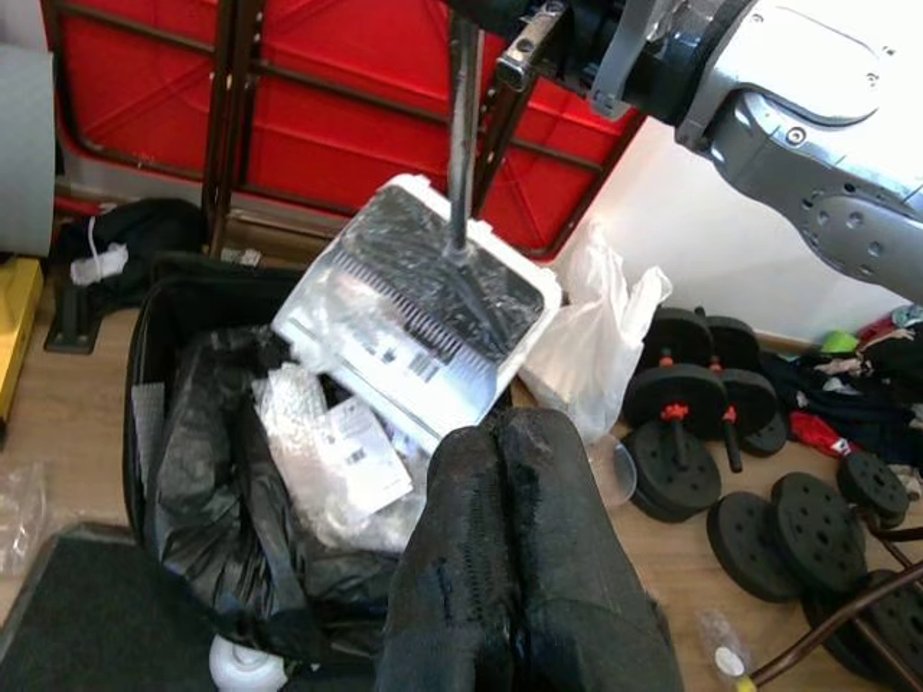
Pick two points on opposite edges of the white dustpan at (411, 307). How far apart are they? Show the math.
True size ≈ 25.2 cm
Endpoints: (329, 246), (510, 380)
Apparent size = √((510 − 329)² + (380 − 246)²) = 225 px
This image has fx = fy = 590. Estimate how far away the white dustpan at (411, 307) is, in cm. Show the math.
Distance = focal length × true size / apparent size = 590 × 25.2 / 225 = 66.1 cm
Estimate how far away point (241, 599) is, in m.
0.593
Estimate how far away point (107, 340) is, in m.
0.945
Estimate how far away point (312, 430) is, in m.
0.762
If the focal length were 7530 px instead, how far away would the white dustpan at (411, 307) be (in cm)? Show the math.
Distance = focal length × true size / apparent size = 7530 × 25.2 / 225 = 843.4 cm
